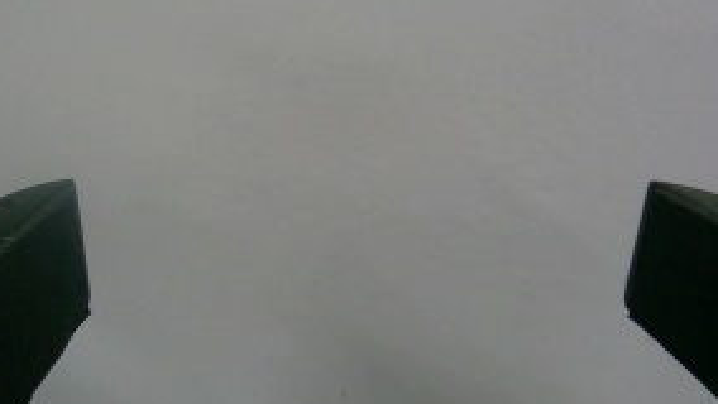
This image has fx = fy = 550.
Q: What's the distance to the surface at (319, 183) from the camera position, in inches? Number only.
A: 6.9
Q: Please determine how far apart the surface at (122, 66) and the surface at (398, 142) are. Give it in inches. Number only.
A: 4.0
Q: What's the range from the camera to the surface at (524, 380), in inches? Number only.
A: 6.0
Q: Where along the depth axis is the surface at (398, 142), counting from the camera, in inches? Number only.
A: 7.2
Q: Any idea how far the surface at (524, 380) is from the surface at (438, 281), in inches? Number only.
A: 1.3
